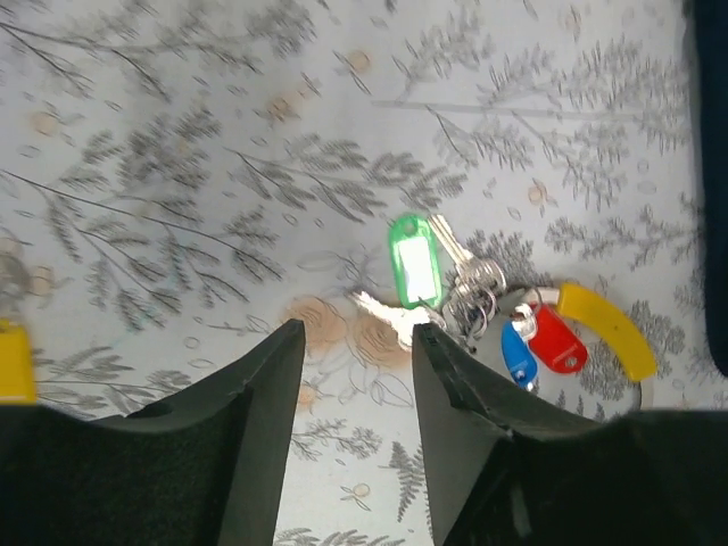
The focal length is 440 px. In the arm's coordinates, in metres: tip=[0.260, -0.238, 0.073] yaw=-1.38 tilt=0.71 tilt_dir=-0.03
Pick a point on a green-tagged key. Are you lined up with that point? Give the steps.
Green-tagged key: pixel (412, 262)
Going straight down, the gripper lands at: (331, 291)
Offset right in the image ≈ 0.039 m
Offset up in the image ≈ 0.014 m
Image right, in the arm's axes = (cos(yaw), sin(yaw)) = (cos(-1.38), sin(-1.38)) = (0.190, -0.982)
Image up, in the arm's axes = (-sin(yaw), cos(yaw)) = (0.982, 0.190)
Move = offset right * image right + offset up * image up = 0.039 * (0.190, -0.982) + 0.014 * (0.982, 0.190) = (0.021, -0.036) m
New position = tip + move = (0.260, -0.238) + (0.021, -0.036) = (0.281, -0.274) m
Distance to move = sqrt(0.021^2 + (-0.036)^2) = 0.042 m
Lined up (within 0.02 m)? 0.042 >= 0.02, so no
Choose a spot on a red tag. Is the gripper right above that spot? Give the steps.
Red tag: pixel (557, 342)
Going straight down, the gripper lands at: (331, 291)
Offset right in the image ≈ 0.117 m
Offset up in the image ≈ -0.030 m
Image right, in the arm's axes = (cos(yaw), sin(yaw)) = (cos(-1.38), sin(-1.38)) = (0.190, -0.982)
Image up, in the arm's axes = (-sin(yaw), cos(yaw)) = (0.982, 0.190)
Move = offset right * image right + offset up * image up = 0.117 * (0.190, -0.982) + (-0.030) * (0.982, 0.190) = (-0.007, -0.121) m
New position = tip + move = (0.260, -0.238) + (-0.007, -0.121) = (0.253, -0.359) m
Distance to move = sqrt((-0.007)^2 + (-0.121)^2) = 0.121 m
Lined up (within 0.02 m)? 0.121 >= 0.02, so no
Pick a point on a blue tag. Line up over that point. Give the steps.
Blue tag: pixel (518, 356)
Going straight down, the gripper lands at: (331, 291)
Offset right in the image ≈ 0.096 m
Offset up in the image ≈ -0.037 m
Image right, in the arm's axes = (cos(yaw), sin(yaw)) = (cos(-1.38), sin(-1.38)) = (0.190, -0.982)
Image up, in the arm's axes = (-sin(yaw), cos(yaw)) = (0.982, 0.190)
Move = offset right * image right + offset up * image up = 0.096 * (0.190, -0.982) + (-0.037) * (0.982, 0.190) = (-0.018, -0.101) m
New position = tip + move = (0.260, -0.238) + (-0.018, -0.101) = (0.242, -0.339) m
Distance to move = sqrt((-0.018)^2 + (-0.101)^2) = 0.103 m
Lined up before the move (within 0.02 m)? 0.103 >= 0.02, so no
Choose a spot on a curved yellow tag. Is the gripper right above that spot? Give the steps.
Curved yellow tag: pixel (609, 330)
Going straight down, the gripper lands at: (331, 291)
Offset right in the image ≈ 0.147 m
Offset up in the image ≈ -0.024 m
Image right, in the arm's axes = (cos(yaw), sin(yaw)) = (cos(-1.38), sin(-1.38)) = (0.190, -0.982)
Image up, in the arm's axes = (-sin(yaw), cos(yaw)) = (0.982, 0.190)
Move = offset right * image right + offset up * image up = 0.147 * (0.190, -0.982) + (-0.024) * (0.982, 0.190) = (0.004, -0.149) m
New position = tip + move = (0.260, -0.238) + (0.004, -0.149) = (0.264, -0.387) m
Distance to move = sqrt(0.004^2 + (-0.149)^2) = 0.149 m
Lined up (within 0.02 m)? 0.149 >= 0.02, so no
